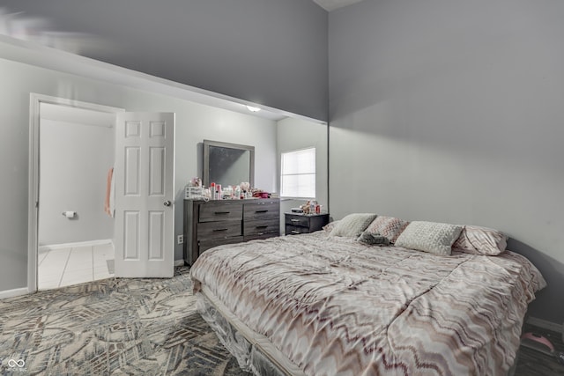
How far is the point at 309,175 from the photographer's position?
4.67 m

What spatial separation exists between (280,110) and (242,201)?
1.57 m

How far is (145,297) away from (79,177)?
12.9ft

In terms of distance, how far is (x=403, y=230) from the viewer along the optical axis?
277cm

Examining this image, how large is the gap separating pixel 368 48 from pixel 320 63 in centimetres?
72

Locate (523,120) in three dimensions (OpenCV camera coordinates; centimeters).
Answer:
(216, -61, 238)

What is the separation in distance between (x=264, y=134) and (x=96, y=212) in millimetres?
3848

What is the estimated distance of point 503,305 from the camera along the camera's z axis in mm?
1382

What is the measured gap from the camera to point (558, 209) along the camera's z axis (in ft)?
7.29

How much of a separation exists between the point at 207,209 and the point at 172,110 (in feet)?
5.32

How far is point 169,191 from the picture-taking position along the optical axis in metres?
3.46

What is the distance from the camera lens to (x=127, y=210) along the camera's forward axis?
3400 mm

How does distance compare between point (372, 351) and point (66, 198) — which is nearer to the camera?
point (372, 351)

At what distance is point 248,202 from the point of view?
4277mm

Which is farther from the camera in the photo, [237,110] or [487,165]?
[237,110]

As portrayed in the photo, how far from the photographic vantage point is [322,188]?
13.5 ft

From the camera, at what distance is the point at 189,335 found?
2074mm

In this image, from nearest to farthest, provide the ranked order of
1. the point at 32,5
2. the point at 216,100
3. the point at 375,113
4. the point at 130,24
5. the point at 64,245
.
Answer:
the point at 32,5 → the point at 130,24 → the point at 375,113 → the point at 216,100 → the point at 64,245

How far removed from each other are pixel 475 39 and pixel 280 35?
2.15 m

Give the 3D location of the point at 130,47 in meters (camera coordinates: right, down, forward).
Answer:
(-1.28, -1.20, 2.26)

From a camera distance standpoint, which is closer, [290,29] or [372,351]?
[372,351]

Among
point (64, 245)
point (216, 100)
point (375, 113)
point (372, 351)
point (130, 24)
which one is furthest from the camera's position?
point (64, 245)

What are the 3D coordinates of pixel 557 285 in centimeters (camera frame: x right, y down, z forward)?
(230, 82, 222)
